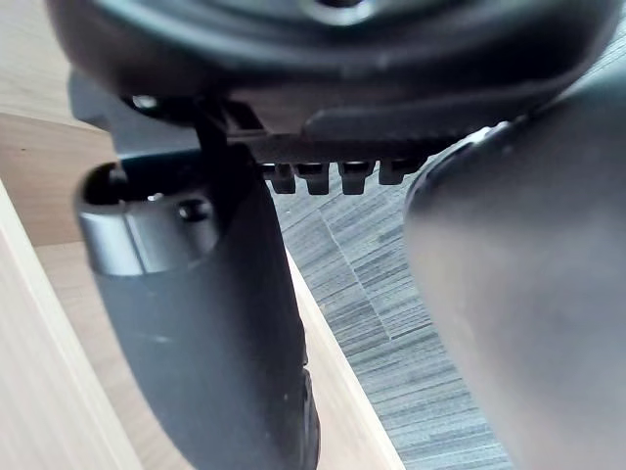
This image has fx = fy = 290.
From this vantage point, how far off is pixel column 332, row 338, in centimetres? 67 centimetres
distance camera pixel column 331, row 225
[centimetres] 65 centimetres
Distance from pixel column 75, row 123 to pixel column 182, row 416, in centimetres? 47 centimetres
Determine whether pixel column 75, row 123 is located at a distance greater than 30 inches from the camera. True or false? false
